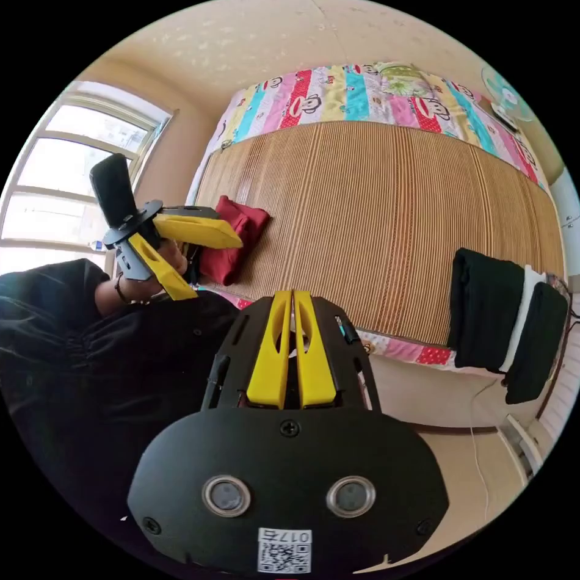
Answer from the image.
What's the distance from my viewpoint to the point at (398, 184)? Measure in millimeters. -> 403 mm
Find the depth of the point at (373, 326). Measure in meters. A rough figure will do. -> 0.43 m
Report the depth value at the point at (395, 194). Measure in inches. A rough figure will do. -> 16 in
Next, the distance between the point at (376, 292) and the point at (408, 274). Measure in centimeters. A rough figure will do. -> 10 cm
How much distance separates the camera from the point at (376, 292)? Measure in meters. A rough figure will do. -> 0.43 m
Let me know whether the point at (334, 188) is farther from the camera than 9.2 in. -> yes
